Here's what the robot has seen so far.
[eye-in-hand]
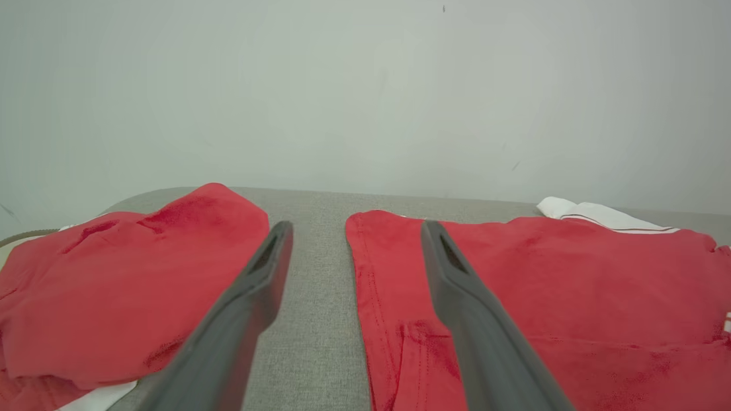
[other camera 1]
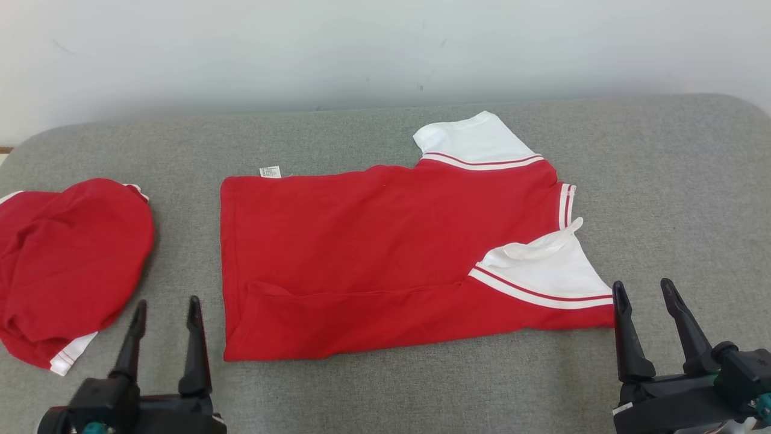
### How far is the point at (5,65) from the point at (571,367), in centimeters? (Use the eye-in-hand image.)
83.5 cm

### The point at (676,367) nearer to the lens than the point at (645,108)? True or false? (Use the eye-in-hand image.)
True

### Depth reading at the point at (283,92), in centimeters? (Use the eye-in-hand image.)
51.8 cm

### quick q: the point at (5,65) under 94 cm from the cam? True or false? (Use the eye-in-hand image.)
True

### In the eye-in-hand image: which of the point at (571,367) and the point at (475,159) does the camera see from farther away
The point at (475,159)

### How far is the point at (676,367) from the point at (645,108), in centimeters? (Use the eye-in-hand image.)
52.1 cm

